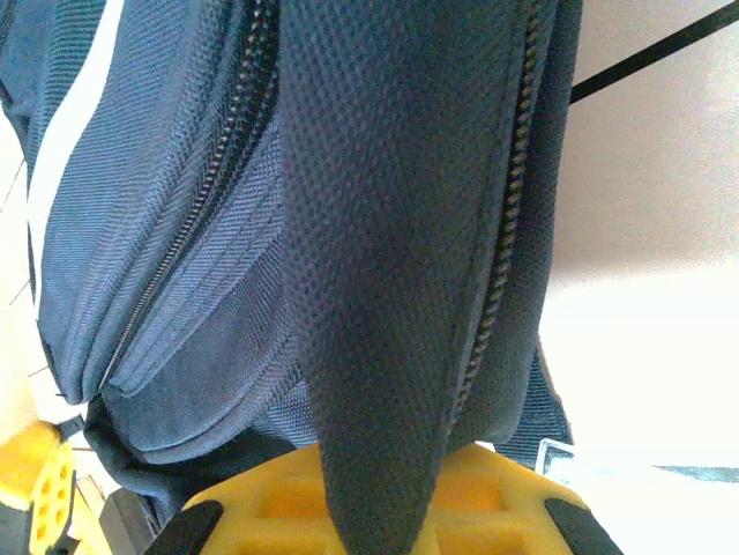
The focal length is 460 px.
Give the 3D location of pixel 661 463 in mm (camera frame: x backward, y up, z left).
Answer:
(-120, -48, -77)

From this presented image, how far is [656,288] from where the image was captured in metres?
0.114

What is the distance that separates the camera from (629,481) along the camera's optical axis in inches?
4.95

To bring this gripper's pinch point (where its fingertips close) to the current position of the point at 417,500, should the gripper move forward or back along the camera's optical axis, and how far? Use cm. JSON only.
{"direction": "back", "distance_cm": 3.0}

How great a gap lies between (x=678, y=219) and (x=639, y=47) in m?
0.042

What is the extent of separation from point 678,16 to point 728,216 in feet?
0.152

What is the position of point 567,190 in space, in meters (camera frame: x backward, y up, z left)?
(-0.124, 0.025, -0.054)

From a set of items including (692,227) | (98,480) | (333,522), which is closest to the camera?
(333,522)

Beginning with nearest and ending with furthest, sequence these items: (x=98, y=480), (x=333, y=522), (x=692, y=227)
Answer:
(x=333, y=522), (x=692, y=227), (x=98, y=480)

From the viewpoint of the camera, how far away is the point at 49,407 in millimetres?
574

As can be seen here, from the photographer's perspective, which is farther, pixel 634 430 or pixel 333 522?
pixel 634 430

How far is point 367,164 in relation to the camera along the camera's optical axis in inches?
2.28

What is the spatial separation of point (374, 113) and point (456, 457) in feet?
0.177

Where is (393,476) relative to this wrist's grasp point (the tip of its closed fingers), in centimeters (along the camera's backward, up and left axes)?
(3.0, 0.8, -0.1)

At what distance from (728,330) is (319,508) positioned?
101 millimetres

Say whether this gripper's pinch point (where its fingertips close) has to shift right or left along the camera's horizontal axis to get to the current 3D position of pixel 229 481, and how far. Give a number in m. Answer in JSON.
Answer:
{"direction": "left", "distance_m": 0.023}

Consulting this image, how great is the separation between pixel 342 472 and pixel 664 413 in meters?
0.098

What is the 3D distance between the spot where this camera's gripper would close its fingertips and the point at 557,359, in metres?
0.068

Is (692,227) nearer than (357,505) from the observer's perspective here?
No

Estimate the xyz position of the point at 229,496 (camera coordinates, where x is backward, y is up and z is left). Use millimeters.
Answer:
(-64, -30, 20)

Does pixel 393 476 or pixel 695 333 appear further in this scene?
pixel 695 333

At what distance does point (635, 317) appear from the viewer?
11.8 cm

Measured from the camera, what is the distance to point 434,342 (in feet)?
0.209

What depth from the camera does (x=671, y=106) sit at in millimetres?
105

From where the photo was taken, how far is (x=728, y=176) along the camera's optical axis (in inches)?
3.97

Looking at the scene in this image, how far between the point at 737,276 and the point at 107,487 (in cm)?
53.7

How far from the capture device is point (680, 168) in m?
0.106
